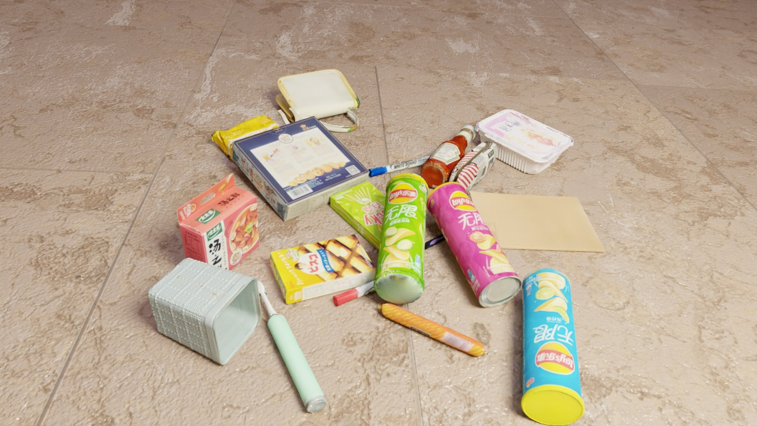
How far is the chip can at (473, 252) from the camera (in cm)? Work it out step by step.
Edges: (442, 183), (506, 302)
Physical size parallel to the image plane ≈ 21.1 cm
Apparent size = sqrt((506 - 442)^2 + (302 - 183)^2) = 135 px
Focal length ≈ 540 px
Distance from the camera = focal length * physical size / apparent size = 540 * 21.1 / 135 = 84.4 cm
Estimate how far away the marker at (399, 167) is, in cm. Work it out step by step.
Edges: (368, 173), (427, 160)
Physical size parallel to the image plane ≈ 11.7 cm
Apparent size = sqrt((427 - 368)^2 + (173 - 160)^2) = 60 px
Distance from the camera = focal length * physical size / apparent size = 540 * 11.7 / 60 = 105.3 cm
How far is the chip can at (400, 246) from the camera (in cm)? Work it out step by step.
Edges: (402, 173), (398, 304)
Physical size parallel to the image plane ≈ 19.9 cm
Apparent size = sqrt((402 - 398)^2 + (304 - 173)^2) = 131 px
Distance from the camera = focal length * physical size / apparent size = 540 * 19.9 / 131 = 82.0 cm
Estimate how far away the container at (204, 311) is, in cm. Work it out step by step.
Edges: (157, 281), (254, 331)
Physical size parallel to the image plane ≈ 14.0 cm
Apparent size = sqrt((254 - 157)^2 + (331 - 281)^2) = 109 px
Distance from the camera = focal length * physical size / apparent size = 540 * 14.0 / 109 = 69.4 cm
